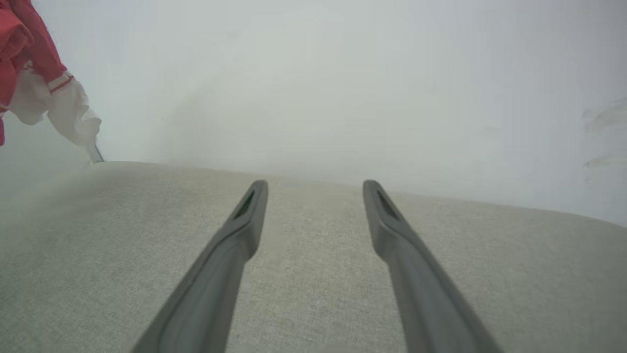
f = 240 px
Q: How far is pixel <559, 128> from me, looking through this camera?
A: 44.0 cm
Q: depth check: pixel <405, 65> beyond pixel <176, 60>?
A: Nope
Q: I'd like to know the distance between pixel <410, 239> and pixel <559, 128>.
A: 58.6 cm
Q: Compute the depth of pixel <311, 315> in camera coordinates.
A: 21.3 cm
